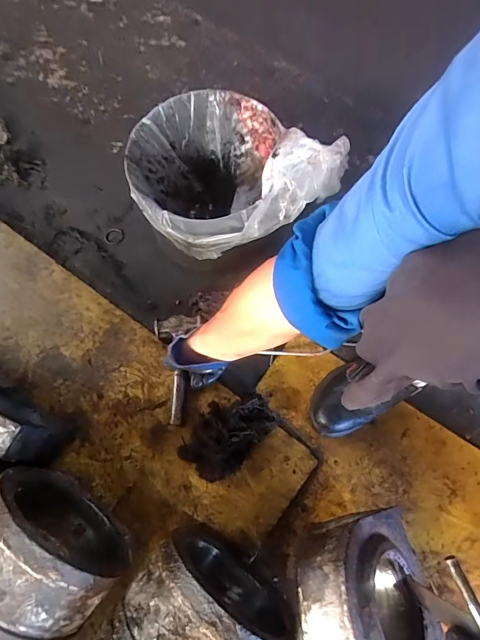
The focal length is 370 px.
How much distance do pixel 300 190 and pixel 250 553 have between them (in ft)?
2.04

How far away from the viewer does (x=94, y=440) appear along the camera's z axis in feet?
2.28

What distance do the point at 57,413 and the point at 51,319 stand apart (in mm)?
198

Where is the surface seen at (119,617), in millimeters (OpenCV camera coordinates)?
(-149, 371, 434)

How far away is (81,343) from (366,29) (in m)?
1.02

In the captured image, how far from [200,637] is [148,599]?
0.08 meters

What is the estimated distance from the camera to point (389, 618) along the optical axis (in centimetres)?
49.1

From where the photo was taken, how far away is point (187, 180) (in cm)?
83.6

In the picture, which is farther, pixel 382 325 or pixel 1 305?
pixel 1 305

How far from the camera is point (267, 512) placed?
0.63 m

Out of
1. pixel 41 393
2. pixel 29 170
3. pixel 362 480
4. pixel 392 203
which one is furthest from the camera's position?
pixel 29 170

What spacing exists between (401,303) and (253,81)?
102.0cm

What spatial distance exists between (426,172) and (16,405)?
0.65m

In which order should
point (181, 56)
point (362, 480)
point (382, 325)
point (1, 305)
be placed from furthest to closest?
point (181, 56), point (1, 305), point (362, 480), point (382, 325)

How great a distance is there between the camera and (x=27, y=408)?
61.8cm

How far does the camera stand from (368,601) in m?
0.40

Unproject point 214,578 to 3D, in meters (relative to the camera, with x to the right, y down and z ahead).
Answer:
(-0.038, 0.399, 0.537)

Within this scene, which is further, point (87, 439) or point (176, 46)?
point (176, 46)

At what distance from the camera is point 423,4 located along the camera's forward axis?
1030mm

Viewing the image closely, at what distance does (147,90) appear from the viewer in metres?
1.06

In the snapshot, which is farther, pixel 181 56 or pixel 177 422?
pixel 181 56

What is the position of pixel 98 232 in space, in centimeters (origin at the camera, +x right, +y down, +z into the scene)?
(-31.3, -18.8, 88.1)

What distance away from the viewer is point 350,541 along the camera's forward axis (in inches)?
17.38
